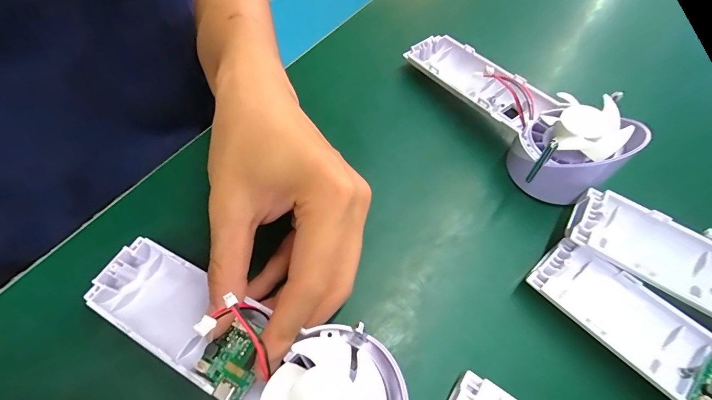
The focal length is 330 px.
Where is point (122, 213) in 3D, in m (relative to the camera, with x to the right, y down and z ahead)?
(-0.152, 0.009, 0.216)

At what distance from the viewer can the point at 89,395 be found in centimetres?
17.3

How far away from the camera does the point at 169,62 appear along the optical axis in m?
0.257

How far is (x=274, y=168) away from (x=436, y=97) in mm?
193

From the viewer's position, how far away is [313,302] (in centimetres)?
14.6

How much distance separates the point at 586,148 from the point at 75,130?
1.113 ft

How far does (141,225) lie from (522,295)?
0.242 m

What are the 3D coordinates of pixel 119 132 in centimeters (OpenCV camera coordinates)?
(-18.5, -5.3, 26.0)

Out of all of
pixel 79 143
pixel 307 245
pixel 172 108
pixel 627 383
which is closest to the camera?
pixel 307 245

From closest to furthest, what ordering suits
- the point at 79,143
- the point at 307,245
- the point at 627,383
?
the point at 307,245, the point at 627,383, the point at 79,143

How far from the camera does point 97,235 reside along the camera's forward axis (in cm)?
20.8

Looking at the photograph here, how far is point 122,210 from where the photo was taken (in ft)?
0.712

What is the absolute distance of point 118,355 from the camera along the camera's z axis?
0.184 metres

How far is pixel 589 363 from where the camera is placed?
0.182m

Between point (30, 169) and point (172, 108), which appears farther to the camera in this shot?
point (172, 108)

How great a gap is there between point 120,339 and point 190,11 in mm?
223

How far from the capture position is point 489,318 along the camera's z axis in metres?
0.218

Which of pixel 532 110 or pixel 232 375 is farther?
pixel 532 110

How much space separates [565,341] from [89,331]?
0.881 feet

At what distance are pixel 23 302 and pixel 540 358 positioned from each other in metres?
0.301

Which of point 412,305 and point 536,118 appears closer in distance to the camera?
point 412,305

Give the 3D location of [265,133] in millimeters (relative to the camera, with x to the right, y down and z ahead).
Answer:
(-44, -32, 162)

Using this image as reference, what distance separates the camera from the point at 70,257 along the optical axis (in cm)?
20.1
